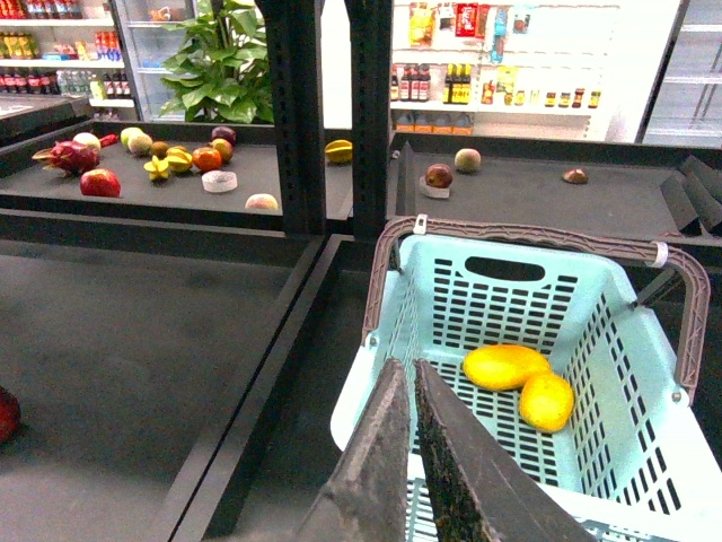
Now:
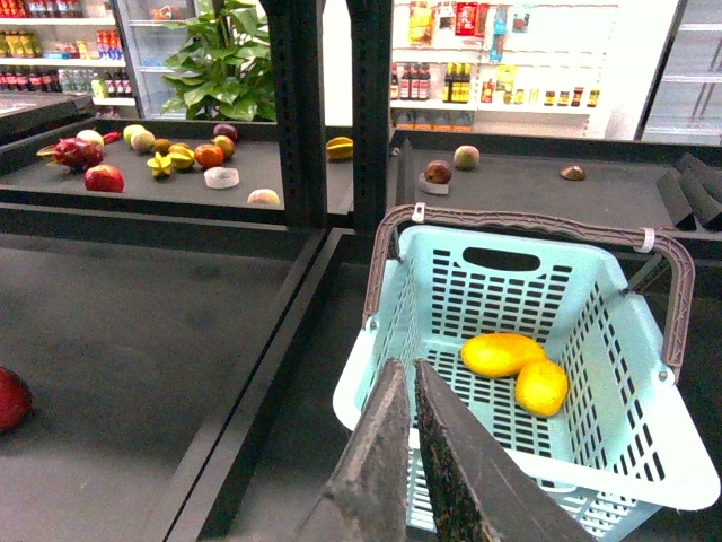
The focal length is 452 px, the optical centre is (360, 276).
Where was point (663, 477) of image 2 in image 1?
[679, 506]
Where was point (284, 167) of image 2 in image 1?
[282, 172]
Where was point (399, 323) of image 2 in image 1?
[400, 334]
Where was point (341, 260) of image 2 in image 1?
[340, 267]
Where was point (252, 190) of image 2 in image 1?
[250, 194]
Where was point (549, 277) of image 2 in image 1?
[554, 287]
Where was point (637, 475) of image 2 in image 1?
[650, 502]
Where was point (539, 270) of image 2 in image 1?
[544, 280]
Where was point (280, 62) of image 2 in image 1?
[277, 65]
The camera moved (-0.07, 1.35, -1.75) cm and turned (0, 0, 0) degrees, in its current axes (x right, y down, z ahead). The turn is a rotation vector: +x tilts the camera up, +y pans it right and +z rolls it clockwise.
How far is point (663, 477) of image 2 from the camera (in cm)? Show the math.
In image 1: (679, 506)
Lens distortion: small
With the camera's turn undone = (679, 506) rotated by (0, 0, 0) degrees = (679, 506)
Parallax in y = 506 - 477 = 29 px
Pixels from centre = 506 - 276 = 230 px
Depth = (focal length × move down - pixels from centre × move ahead) / parallax = (452 × 1.35 - 230 × (-1.75)) / 29 = (610.2 - (-402.5)) / 29 = 1012.7 / 29 = 34.9 cm
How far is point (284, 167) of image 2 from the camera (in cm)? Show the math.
In image 1: (282, 172)
Lens distortion: small
With the camera's turn undone = (282, 172) rotated by (0, 0, 0) degrees = (282, 172)
Parallax in y = 172 - 167 = 5 px, too small to triangulate
Depth by eye ≈ 88.5 cm
